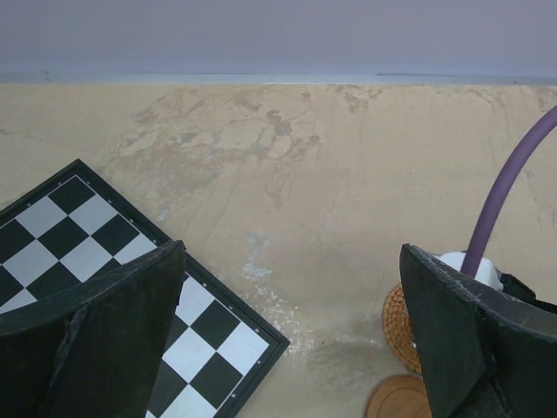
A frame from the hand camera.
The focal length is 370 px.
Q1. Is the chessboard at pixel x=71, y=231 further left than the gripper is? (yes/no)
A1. yes

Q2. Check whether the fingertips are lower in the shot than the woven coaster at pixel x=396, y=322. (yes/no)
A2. No.

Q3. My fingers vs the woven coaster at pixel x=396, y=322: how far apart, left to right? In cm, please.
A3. From here, 10.2 centimetres to the right.

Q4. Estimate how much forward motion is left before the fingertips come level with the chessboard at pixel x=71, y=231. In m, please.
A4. That'd be 0.147 metres.

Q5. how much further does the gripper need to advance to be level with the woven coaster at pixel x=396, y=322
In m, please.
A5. The woven coaster at pixel x=396, y=322 is 0.085 metres ahead.

